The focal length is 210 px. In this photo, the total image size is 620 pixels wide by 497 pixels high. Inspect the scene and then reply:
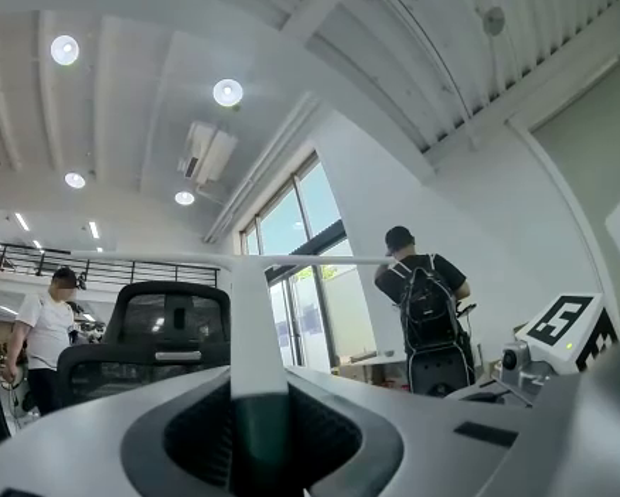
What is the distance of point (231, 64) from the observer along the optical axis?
3.021m

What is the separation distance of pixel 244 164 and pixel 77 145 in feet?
13.768

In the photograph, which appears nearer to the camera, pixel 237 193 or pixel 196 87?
pixel 196 87

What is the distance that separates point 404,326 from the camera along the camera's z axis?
1.269 metres

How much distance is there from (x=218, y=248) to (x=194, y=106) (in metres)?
3.802

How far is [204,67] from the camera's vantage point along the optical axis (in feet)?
9.510

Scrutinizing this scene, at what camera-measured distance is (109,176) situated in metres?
3.957

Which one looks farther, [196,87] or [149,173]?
[149,173]

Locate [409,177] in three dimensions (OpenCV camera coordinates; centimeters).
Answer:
(119.5, -82.5, 249.8)

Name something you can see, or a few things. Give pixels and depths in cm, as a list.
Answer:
- squeegee (259, 315): 9.9 cm

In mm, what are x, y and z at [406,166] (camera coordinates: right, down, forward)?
(986, -808, 2097)

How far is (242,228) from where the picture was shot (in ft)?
18.998

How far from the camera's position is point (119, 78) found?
241.6cm

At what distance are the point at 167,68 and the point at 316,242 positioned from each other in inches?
166.89

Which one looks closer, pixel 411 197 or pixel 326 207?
pixel 411 197

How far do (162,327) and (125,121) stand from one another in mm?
5442

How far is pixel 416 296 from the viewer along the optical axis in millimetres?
1241

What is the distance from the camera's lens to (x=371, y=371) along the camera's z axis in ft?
6.691
